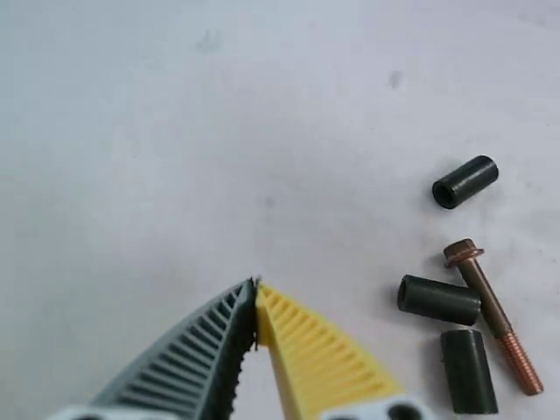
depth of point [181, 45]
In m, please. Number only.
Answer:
0.278
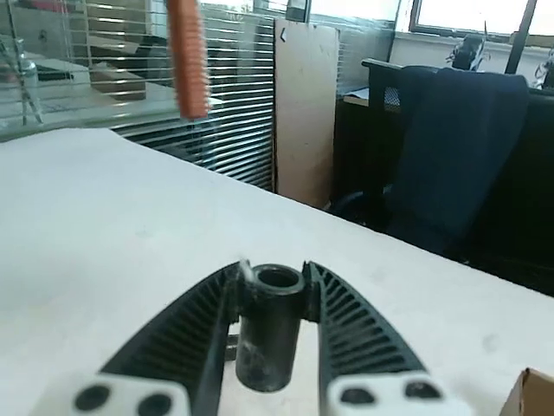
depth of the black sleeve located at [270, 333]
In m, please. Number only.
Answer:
0.121
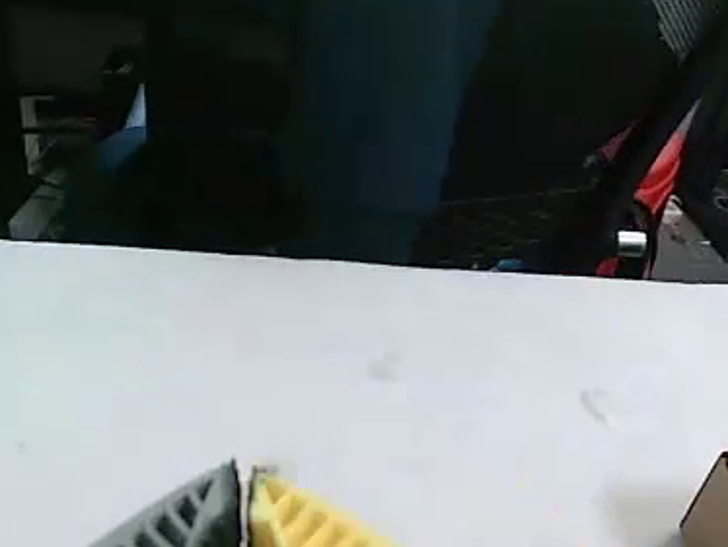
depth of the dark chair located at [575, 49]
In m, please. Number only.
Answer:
0.751
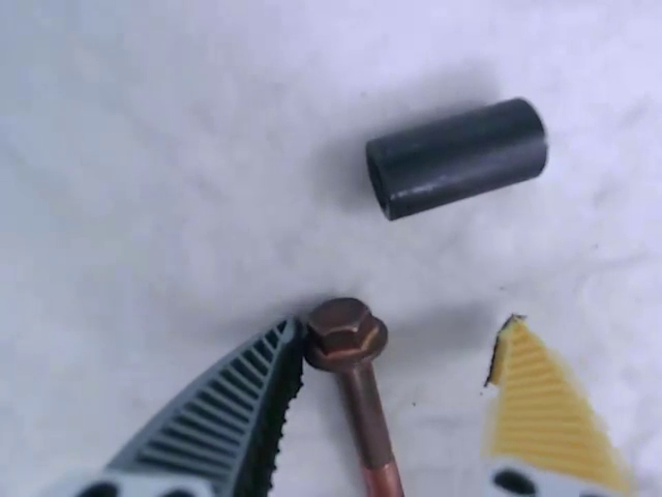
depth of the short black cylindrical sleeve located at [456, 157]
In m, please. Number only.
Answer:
0.107
